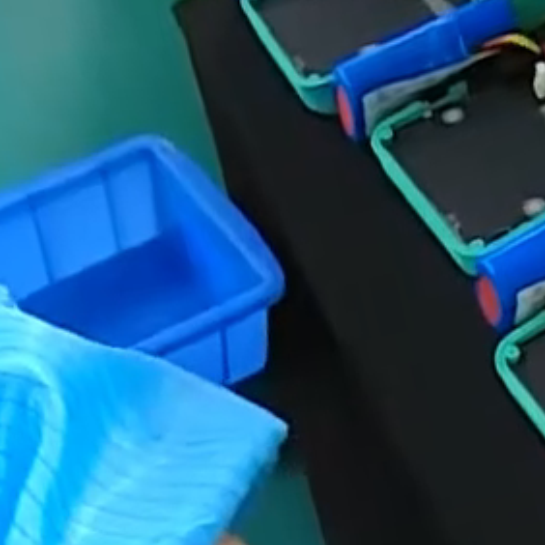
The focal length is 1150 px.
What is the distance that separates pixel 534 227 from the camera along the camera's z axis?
14.11 inches

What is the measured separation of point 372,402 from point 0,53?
1.576 feet

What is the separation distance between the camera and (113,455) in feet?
0.723

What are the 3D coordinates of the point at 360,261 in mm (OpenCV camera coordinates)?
(32, -4, 413)

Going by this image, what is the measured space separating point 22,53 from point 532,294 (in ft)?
1.661

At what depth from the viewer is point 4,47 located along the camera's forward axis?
0.765 metres

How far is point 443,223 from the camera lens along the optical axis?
0.375m

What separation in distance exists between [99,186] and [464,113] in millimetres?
141

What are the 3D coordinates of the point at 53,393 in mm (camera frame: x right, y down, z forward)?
(-39, 22, 209)

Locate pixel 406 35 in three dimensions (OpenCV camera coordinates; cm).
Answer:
(4.8, -8.4, 41.2)

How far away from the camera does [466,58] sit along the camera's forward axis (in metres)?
0.405

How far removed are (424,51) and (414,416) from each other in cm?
13.5

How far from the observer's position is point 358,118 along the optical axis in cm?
42.2

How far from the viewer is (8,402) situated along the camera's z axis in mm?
210

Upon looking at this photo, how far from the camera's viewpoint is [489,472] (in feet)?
1.155

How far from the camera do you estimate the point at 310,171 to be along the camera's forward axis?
17.56 inches

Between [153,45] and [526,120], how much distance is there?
0.368 meters
